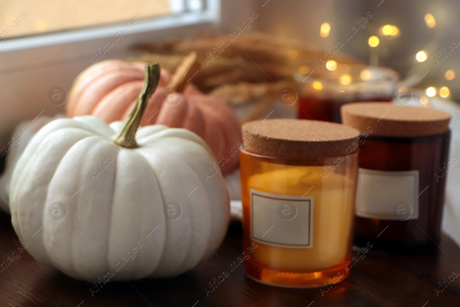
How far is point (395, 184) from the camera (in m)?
0.819
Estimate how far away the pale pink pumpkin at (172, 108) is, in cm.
95.0
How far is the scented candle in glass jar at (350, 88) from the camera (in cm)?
95.7
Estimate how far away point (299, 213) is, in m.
0.765
